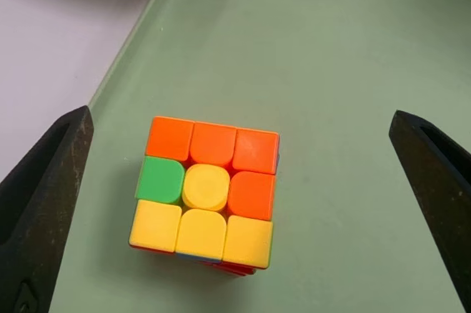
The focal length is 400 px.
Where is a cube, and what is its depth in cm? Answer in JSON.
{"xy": [203, 222], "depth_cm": 15.8}
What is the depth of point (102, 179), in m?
0.222
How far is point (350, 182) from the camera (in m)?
0.222
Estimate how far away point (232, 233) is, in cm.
15.7
